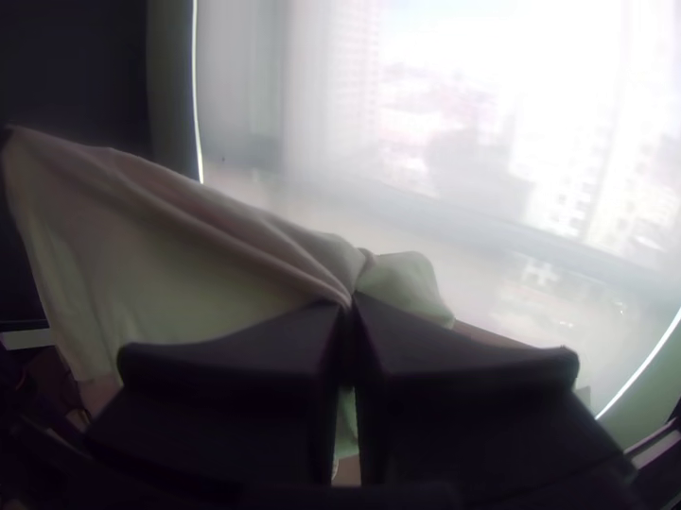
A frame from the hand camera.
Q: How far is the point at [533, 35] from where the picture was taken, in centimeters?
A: Approximately 47.8 centimeters.
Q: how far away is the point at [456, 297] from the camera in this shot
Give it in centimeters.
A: Approximately 83.8 centimeters.
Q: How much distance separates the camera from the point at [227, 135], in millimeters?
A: Approximately 1091 millimeters.
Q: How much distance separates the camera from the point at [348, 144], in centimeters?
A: Approximately 85.8 centimeters.
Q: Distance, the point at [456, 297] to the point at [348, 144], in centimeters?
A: Approximately 51.4 centimeters.
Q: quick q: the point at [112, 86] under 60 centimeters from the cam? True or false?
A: False.
